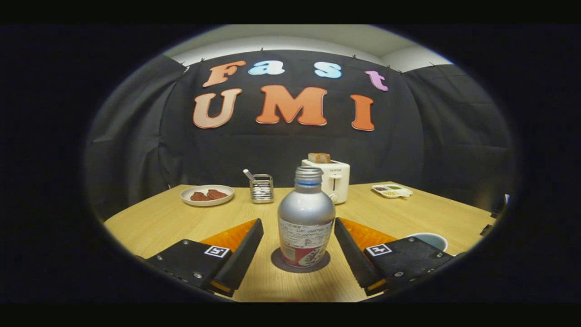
Operator: Is the distance from the camera to the white plate @ (207, 195) smaller than the distance from the camera to the dark round coaster @ (301, 270)? Yes or no?
Robot: no
Operator: At what distance from the camera does the silver aluminium bottle @ (306, 218) appear? Reply in plain English.
Robot: It's about 15.2 cm away.
Operator: how far away is the small divided white dish @ (392, 190) from the camera in this shot
Reply in plain English.
Robot: Estimated at 51.2 cm.
